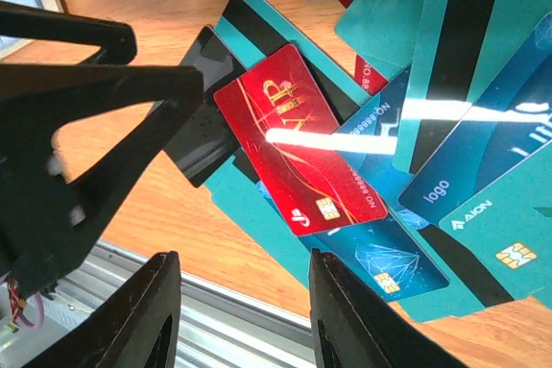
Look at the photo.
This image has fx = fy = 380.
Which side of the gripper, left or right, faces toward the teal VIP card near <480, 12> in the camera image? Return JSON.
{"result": "right"}
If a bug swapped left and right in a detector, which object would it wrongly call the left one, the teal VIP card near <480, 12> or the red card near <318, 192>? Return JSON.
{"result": "the teal VIP card"}
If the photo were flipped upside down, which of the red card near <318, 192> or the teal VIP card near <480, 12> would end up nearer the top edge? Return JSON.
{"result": "the red card"}
